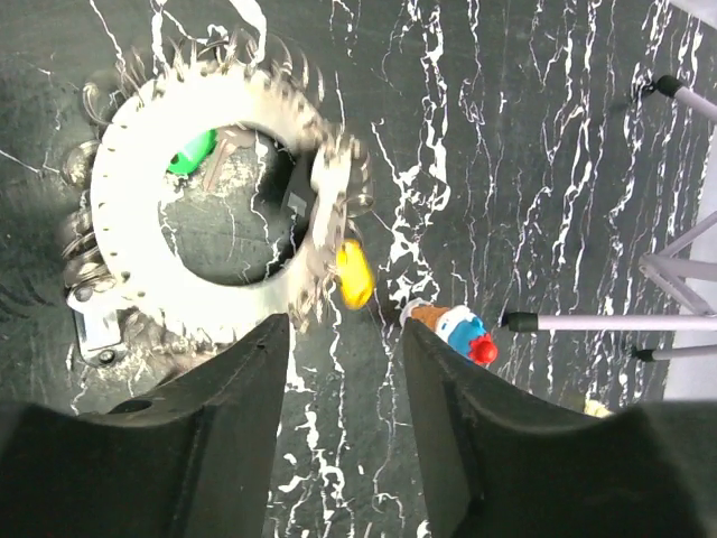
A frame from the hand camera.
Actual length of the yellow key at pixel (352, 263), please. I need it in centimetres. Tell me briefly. That's around 4.8 cm.
